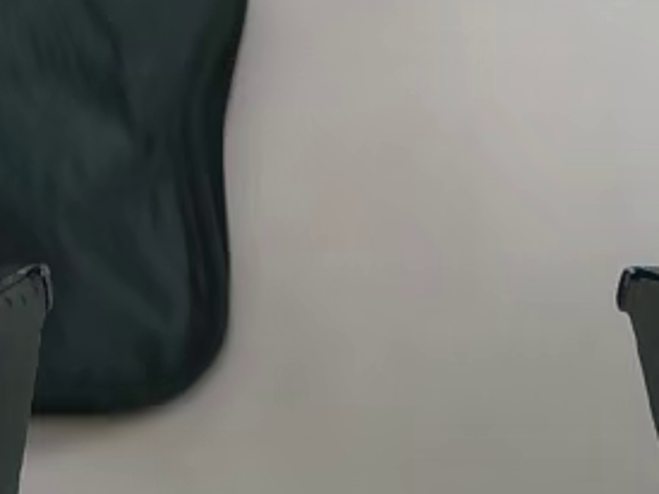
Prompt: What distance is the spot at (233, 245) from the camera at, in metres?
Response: 0.29 m

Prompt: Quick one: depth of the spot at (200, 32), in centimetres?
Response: 31 cm

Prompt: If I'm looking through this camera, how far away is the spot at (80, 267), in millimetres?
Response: 270 mm

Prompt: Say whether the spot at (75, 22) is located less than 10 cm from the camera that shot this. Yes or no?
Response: No

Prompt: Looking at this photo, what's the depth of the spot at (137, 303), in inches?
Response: 11 in

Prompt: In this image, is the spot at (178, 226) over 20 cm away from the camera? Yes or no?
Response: Yes

